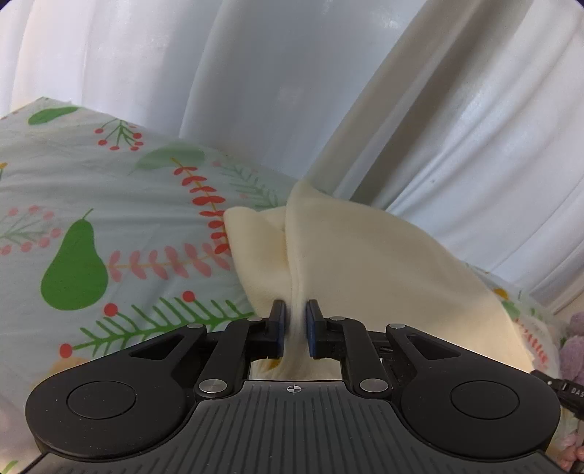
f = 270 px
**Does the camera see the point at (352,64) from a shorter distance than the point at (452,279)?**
Yes

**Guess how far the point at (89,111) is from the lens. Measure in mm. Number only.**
281

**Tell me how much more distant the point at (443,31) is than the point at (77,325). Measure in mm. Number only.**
77

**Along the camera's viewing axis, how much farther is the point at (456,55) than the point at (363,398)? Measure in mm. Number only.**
182

